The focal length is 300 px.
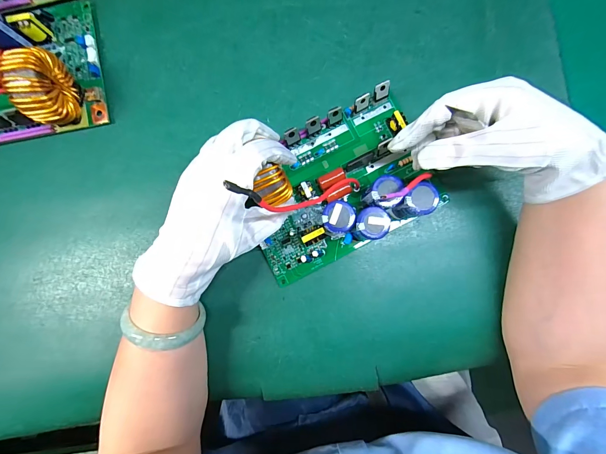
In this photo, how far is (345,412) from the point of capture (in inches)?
16.14

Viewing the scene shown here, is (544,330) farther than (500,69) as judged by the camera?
No

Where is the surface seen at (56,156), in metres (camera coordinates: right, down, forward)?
(-0.272, -0.078, 0.336)

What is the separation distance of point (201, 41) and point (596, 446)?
1.651ft

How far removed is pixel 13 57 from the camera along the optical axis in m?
0.27

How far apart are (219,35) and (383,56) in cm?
18.2

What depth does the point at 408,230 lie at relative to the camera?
0.33 metres

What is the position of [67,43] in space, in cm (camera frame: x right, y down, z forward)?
(-25.6, -20.0, 33.2)

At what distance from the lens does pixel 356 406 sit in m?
0.42

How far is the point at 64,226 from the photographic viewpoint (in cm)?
33.0

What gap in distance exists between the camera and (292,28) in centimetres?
33.5

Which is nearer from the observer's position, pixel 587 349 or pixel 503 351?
pixel 587 349

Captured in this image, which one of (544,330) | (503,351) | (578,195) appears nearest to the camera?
(578,195)

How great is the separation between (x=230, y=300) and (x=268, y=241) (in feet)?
0.24

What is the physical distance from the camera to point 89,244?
1.077 feet

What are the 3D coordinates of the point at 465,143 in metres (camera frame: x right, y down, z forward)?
(0.125, -0.064, 0.235)

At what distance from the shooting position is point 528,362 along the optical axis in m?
0.29

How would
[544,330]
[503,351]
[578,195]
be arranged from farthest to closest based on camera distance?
[503,351] > [544,330] > [578,195]

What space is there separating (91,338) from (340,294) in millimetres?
265

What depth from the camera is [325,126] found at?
0.33 metres

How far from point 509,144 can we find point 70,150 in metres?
0.42

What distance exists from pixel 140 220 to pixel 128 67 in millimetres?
172

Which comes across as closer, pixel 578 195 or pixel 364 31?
pixel 578 195
